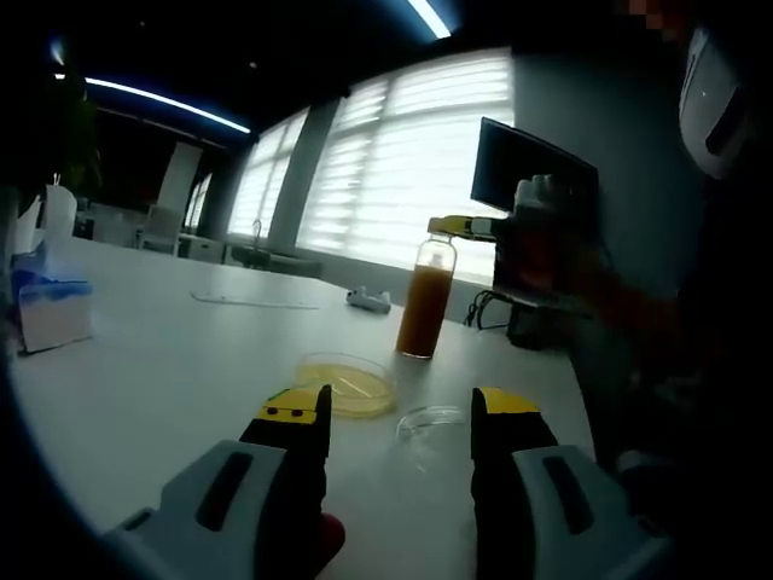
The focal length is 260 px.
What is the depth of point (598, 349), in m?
0.828
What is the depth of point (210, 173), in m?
3.997
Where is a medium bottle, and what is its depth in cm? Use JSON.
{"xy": [436, 260], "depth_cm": 40.9}
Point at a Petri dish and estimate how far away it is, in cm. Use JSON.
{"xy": [360, 383], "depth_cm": 25.6}
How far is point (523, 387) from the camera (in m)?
0.327
